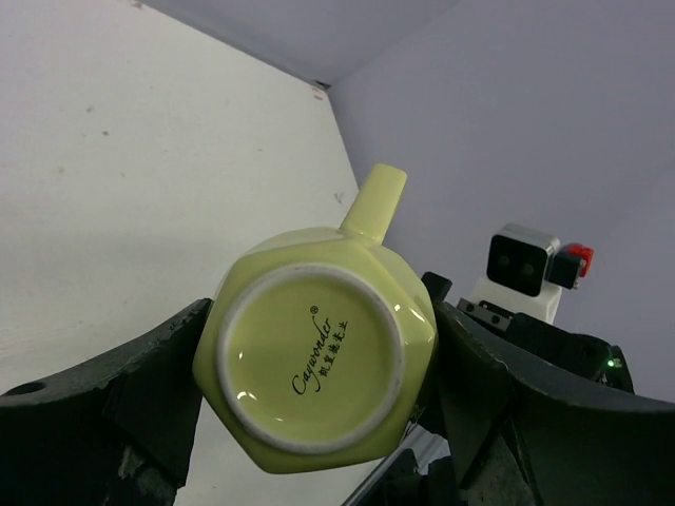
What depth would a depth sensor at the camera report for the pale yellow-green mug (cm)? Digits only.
10

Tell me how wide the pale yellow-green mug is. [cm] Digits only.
7

